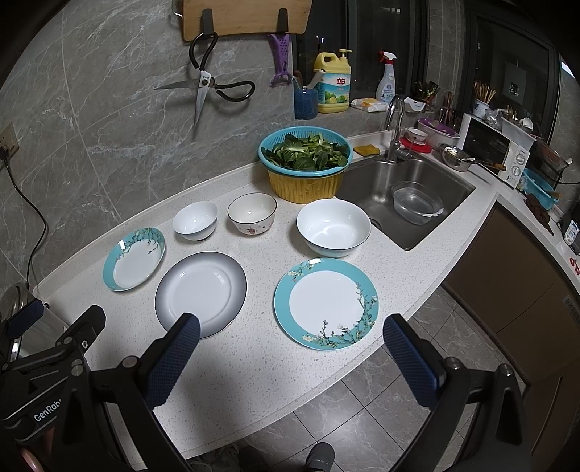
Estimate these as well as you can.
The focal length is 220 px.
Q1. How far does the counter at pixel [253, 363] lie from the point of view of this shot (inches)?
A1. Roughly 14.1 inches

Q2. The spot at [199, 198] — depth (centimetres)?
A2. Roughly 66.8 centimetres

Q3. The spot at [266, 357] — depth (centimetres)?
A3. Roughly 36.5 centimetres

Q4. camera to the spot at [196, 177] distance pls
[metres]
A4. Roughly 0.633 metres

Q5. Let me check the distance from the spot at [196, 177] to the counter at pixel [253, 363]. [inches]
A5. Roughly 22.1 inches

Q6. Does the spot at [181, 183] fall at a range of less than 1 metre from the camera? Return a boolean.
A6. True

